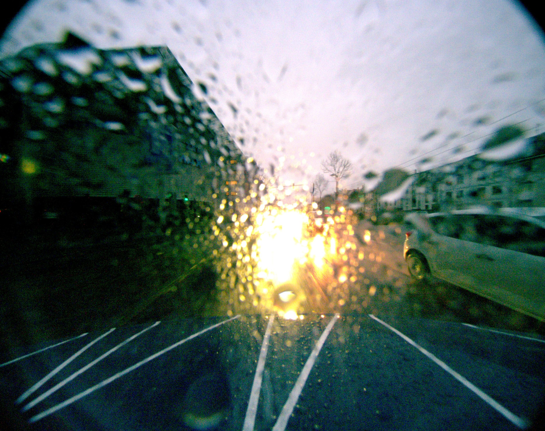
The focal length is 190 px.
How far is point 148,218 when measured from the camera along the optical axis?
67.4ft

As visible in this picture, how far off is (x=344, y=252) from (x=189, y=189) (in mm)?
30392

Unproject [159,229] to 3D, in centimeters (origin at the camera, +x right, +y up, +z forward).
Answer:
(-1159, -122, 1946)

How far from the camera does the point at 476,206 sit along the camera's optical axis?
3926 cm

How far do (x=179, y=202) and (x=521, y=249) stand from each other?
3502 cm

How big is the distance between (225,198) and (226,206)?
2.21m

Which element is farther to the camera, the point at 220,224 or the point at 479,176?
the point at 479,176

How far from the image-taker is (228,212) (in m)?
52.9

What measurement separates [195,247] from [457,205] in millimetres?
57386

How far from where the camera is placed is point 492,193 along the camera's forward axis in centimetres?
3623

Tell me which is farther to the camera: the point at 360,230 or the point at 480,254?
the point at 360,230

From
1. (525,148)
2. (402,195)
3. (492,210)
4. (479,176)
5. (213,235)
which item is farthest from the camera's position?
(402,195)

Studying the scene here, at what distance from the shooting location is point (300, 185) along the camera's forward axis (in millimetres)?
30181

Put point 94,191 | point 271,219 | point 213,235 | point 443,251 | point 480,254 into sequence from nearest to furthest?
1. point 480,254
2. point 443,251
3. point 213,235
4. point 271,219
5. point 94,191

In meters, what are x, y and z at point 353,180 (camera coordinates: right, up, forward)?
(9.96, 4.55, 23.79)

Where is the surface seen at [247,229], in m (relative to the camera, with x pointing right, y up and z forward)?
(-2.67, -1.18, 19.47)

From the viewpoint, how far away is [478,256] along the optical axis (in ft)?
9.27

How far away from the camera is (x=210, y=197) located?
1521 inches

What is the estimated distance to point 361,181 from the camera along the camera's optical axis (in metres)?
23.4

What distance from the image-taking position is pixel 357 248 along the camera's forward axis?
8299 millimetres

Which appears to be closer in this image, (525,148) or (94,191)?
(94,191)

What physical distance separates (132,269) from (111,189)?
87.9 ft

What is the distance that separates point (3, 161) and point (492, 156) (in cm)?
8623
